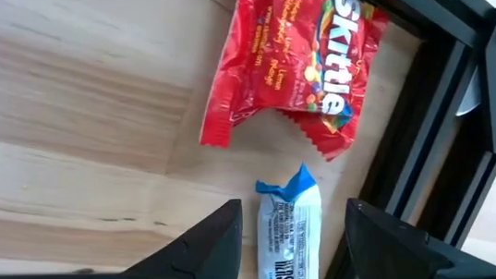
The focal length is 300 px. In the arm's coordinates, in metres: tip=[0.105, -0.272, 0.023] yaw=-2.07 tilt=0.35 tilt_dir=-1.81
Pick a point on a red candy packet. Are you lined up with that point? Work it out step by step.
Red candy packet: at (291, 62)
Spot straight below the gripper: (279, 192)
Error right in the picture ≈ 0.003 m
Error up in the picture ≈ 0.052 m
Picture right, in the arm's axes = (cos(yaw), sin(yaw)) = (cos(-2.07), sin(-2.07)) = (-0.479, -0.878)
Picture up, in the arm's axes = (-sin(yaw), cos(yaw)) = (0.878, -0.479)
Move = error right · picture right + error up · picture up = 0.003 · (-0.479, -0.878) + 0.052 · (0.878, -0.479) = (0.044, -0.028) m
New position = tip + move = (0.105, -0.272) + (0.044, -0.028) = (0.149, -0.300) m
Distance to move = √(0.044² + (-0.028)²) = 0.052 m
Lined up (within 0.02 m)? 0.052 ≥ 0.02, so no
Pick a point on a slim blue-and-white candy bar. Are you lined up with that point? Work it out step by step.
Slim blue-and-white candy bar: at (286, 248)
Spot straight below the gripper: (279, 192)
Error right in the picture ≈ 0.004 m
Error up in the picture ≈ -0.028 m
Picture right, in the arm's axes = (cos(yaw), sin(yaw)) = (cos(-2.07), sin(-2.07)) = (-0.479, -0.878)
Picture up, in the arm's axes = (-sin(yaw), cos(yaw)) = (0.878, -0.479)
Move = error right · picture right + error up · picture up = 0.004 · (-0.479, -0.878) + (-0.028) · (0.878, -0.479) = (-0.027, 0.010) m
New position = tip + move = (0.105, -0.272) + (-0.027, 0.010) = (0.078, -0.262) m
Distance to move = √((-0.027)² + 0.010²) = 0.029 m
Lined up (within 0.02 m)? 0.029 ≥ 0.02, so no
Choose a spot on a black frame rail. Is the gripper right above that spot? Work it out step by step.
Black frame rail: at (412, 132)
Spot straight below the gripper: (279, 192)
Error right in the picture ≈ 0.070 m
Error up in the picture ≈ 0.021 m
Picture right, in the arm's axes = (cos(yaw), sin(yaw)) = (cos(-2.07), sin(-2.07)) = (-0.479, -0.878)
Picture up, in the arm's axes = (-sin(yaw), cos(yaw)) = (0.878, -0.479)
Move = error right · picture right + error up · picture up = 0.070 · (-0.479, -0.878) + 0.021 · (0.878, -0.479) = (-0.015, -0.072) m
New position = tip + move = (0.105, -0.272) + (-0.015, -0.072) = (0.090, -0.344) m
Distance to move = √((-0.015)² + (-0.072)²) = 0.074 m
Lined up (within 0.02 m)? 0.074 ≥ 0.02, so no
